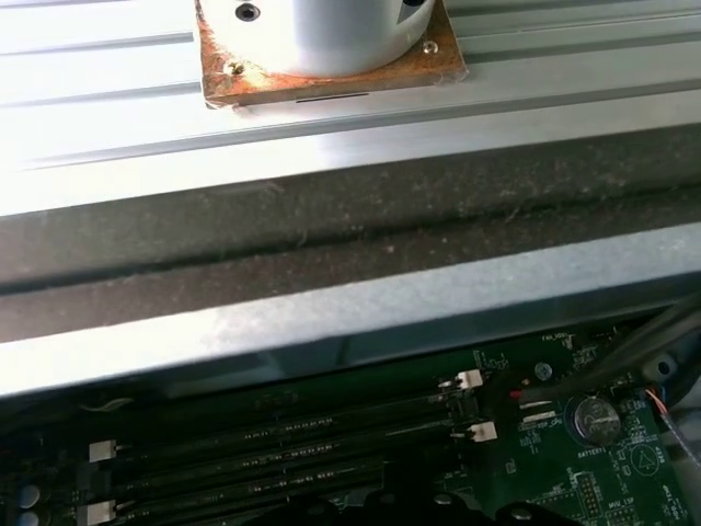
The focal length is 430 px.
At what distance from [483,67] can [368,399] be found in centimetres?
21.6

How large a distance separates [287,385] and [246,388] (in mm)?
17

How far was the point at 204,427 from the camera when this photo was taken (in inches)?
6.98

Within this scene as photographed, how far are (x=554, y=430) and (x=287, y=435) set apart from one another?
0.377 feet

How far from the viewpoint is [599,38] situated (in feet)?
0.93

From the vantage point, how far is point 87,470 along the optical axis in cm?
15.4

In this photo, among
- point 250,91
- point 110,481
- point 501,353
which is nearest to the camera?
point 110,481

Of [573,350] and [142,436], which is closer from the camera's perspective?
[142,436]

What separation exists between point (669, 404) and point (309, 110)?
0.800 ft

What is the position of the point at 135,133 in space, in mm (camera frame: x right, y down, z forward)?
(-123, -77, 245)

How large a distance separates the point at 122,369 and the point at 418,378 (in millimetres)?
161

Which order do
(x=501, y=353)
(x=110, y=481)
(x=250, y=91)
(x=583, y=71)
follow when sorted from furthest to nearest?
1. (x=583, y=71)
2. (x=250, y=91)
3. (x=501, y=353)
4. (x=110, y=481)

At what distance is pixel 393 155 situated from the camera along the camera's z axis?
0.25m

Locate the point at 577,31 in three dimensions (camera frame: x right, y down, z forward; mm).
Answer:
(151, -158, 285)

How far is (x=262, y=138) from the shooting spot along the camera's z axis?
0.25m

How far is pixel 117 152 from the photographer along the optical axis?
0.24m

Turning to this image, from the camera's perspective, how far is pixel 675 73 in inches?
10.84

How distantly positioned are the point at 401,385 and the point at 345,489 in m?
0.05

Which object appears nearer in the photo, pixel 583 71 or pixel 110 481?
pixel 110 481

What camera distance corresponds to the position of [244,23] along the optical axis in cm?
23.4

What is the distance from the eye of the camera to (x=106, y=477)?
153 millimetres

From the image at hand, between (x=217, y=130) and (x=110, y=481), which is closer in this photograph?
(x=110, y=481)

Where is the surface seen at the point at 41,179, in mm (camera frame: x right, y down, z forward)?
(-169, -49, 234)
